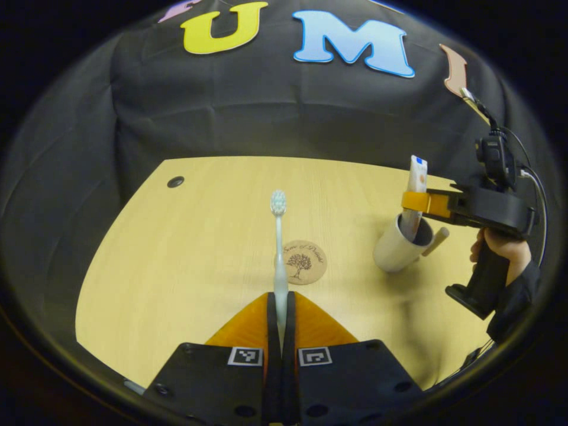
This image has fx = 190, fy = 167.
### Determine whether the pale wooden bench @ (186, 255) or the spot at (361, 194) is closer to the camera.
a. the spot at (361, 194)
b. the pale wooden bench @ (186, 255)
b. the pale wooden bench @ (186, 255)

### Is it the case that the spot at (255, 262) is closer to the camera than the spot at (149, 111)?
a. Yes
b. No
a. Yes

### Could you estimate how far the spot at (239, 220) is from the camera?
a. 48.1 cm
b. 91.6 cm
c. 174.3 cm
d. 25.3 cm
a. 48.1 cm

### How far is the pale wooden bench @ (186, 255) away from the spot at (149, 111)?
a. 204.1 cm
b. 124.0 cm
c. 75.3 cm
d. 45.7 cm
c. 75.3 cm

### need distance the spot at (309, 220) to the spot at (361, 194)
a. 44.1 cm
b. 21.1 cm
b. 21.1 cm

